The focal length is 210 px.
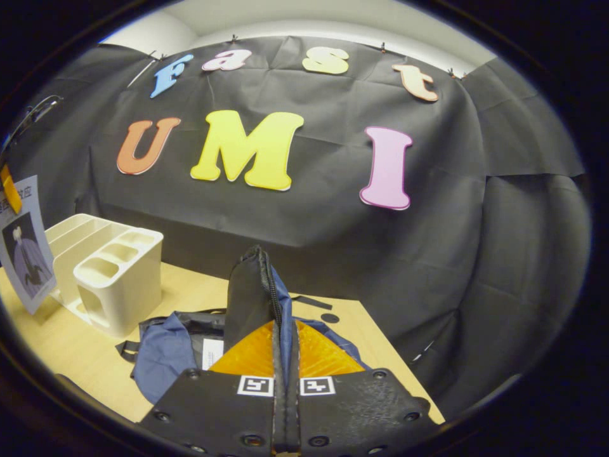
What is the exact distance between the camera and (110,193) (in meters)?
0.57

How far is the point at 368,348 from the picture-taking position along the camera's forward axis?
1.343 feet

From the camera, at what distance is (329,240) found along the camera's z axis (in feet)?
2.02

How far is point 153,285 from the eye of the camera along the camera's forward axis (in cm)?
35.7

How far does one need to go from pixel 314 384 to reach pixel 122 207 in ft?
3.09

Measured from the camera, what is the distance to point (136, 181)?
1.982 ft

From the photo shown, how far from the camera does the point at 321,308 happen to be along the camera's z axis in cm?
59.1

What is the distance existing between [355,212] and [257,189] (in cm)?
30.0

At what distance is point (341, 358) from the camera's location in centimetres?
8.3

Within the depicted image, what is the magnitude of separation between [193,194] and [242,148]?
0.768ft

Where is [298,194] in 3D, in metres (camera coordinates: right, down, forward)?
(-0.016, -0.115, 0.606)

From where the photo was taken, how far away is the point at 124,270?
23.7 centimetres

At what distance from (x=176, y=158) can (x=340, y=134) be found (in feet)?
1.88

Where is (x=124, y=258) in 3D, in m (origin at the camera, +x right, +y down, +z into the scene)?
(-0.367, 0.058, 0.303)

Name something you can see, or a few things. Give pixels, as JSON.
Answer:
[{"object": "table", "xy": [70, 346]}, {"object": "bookshelf", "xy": [111, 276]}, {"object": "bag", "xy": [166, 356]}]

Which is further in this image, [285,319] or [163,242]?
[163,242]

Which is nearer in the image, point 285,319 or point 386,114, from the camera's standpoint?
point 285,319

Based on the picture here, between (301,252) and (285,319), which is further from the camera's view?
(301,252)
